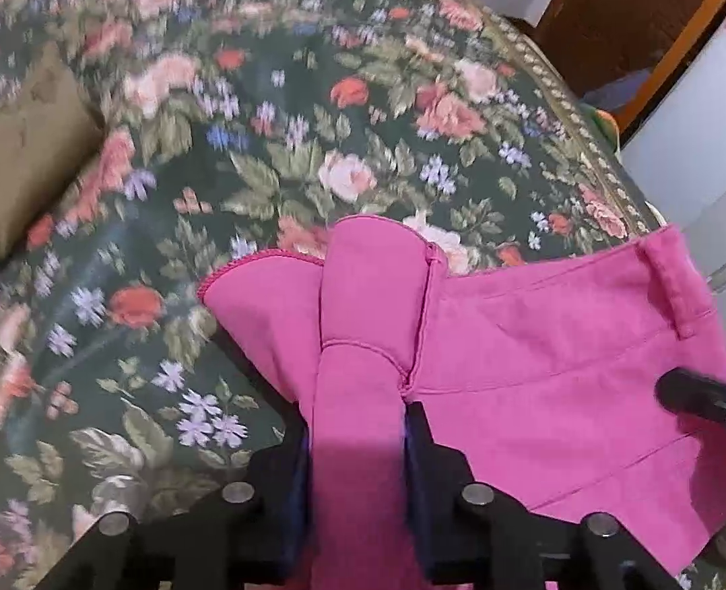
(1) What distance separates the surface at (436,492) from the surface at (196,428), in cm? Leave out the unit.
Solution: 9.4
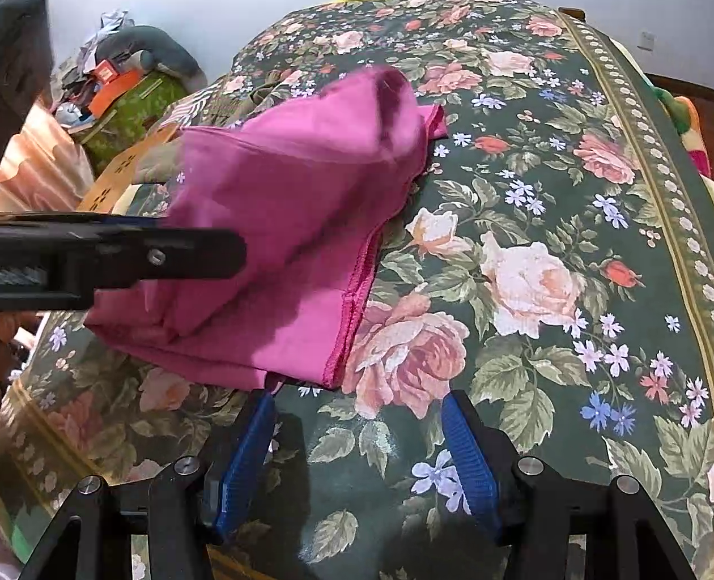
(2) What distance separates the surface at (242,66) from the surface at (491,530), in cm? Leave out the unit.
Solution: 81.9
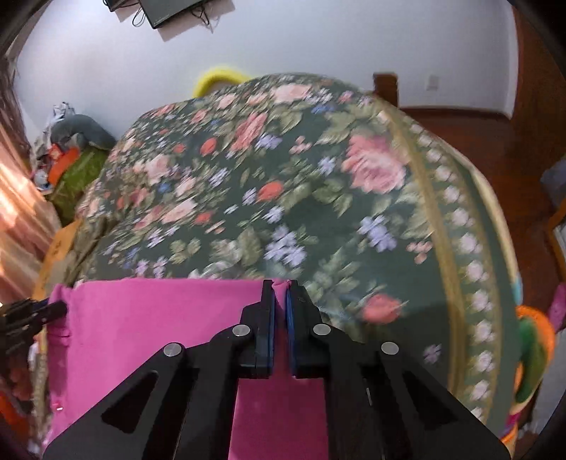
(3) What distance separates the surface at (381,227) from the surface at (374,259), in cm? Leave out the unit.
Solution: 2.3
